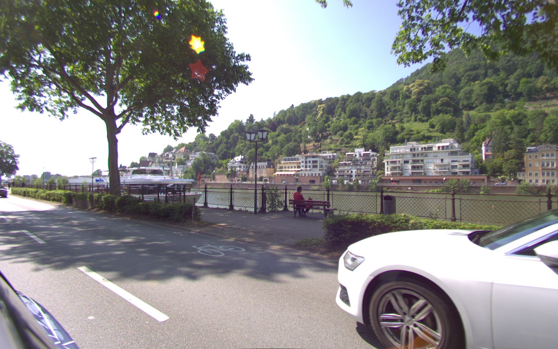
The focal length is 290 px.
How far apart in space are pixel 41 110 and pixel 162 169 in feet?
71.9

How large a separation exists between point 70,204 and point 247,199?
14.5 m

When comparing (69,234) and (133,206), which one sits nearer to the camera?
(69,234)

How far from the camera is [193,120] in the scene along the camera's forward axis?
23.5 meters

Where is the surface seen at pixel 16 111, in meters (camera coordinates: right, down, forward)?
(-20.74, -4.85, 23.25)

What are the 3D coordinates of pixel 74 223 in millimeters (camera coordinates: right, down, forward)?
(-7578, 1853, 10992)

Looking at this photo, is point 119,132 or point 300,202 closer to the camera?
point 300,202

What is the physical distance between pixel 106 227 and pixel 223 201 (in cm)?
630

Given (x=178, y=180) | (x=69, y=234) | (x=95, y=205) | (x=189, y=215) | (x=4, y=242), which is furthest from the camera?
(x=178, y=180)

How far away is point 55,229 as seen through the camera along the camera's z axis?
935cm

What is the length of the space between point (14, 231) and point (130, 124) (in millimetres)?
19946

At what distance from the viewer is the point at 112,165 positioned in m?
19.5

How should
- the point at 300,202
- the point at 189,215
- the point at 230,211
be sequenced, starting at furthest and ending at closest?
the point at 230,211 → the point at 300,202 → the point at 189,215

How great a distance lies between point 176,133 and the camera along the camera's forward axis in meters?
29.0

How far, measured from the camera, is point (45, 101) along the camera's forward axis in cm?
2393

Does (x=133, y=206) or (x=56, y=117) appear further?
(x=56, y=117)

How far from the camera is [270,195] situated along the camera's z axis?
14.8 meters

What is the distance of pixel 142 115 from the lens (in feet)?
86.9

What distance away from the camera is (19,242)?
23.6 feet

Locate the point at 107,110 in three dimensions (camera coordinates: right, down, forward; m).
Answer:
(-11.06, -4.07, 19.18)

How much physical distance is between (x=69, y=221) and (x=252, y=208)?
7.50 meters

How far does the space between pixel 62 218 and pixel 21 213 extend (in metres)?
3.85

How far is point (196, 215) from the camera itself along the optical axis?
35.2ft
